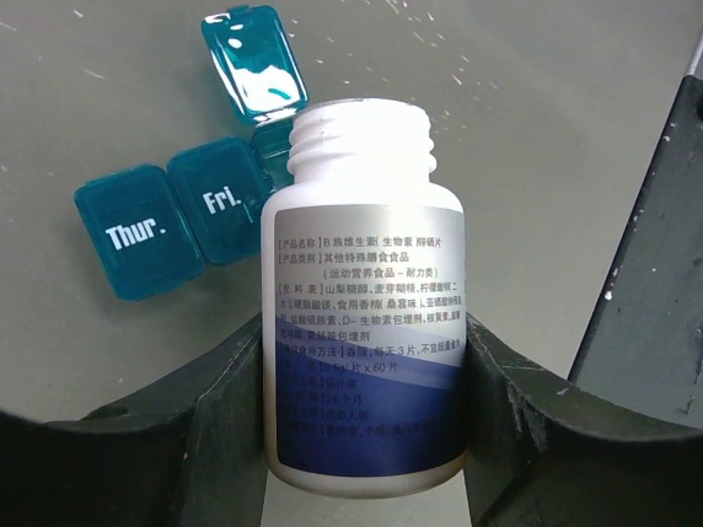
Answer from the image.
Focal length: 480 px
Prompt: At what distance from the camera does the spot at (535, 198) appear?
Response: 22.8 centimeters

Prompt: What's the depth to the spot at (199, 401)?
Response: 8.0 centimeters

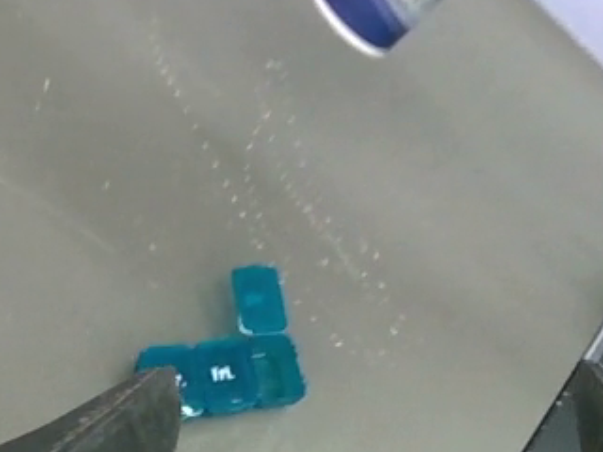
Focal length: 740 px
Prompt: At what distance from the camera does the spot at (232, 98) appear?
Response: 52.6 centimeters

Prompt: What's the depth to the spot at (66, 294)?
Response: 40.8 centimeters

